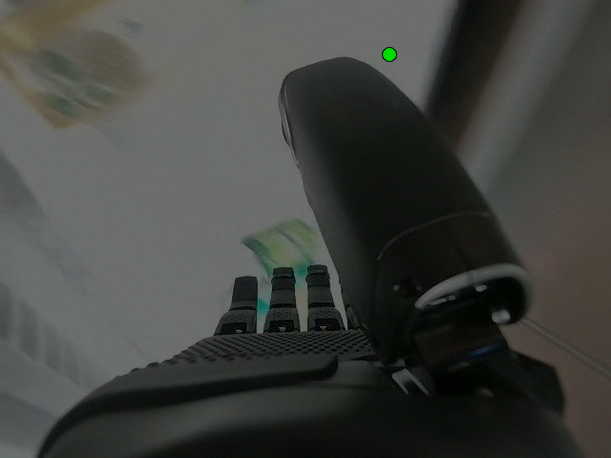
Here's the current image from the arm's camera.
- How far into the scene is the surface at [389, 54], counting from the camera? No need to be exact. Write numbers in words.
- Two hundred seventy-nine millimetres.
